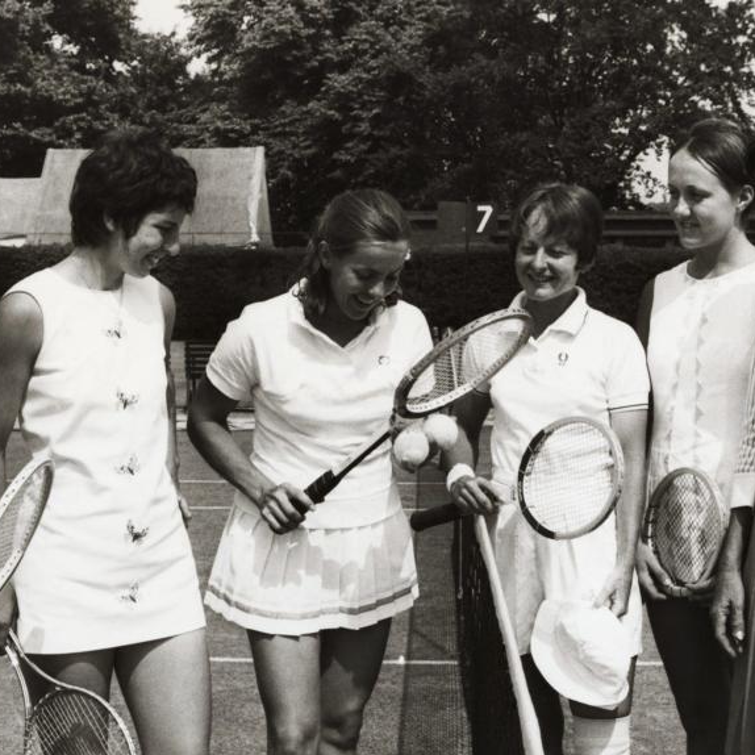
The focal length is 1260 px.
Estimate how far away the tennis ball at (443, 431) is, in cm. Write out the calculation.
Opposite edges: (422, 429), (460, 429)
True size ≈ 10.0 cm
Apparent size = 460 − 422 = 38 px
Distance = focal length × true size ÷ apparent size = 1260 × 10.0 ÷ 38 = 331.6 cm
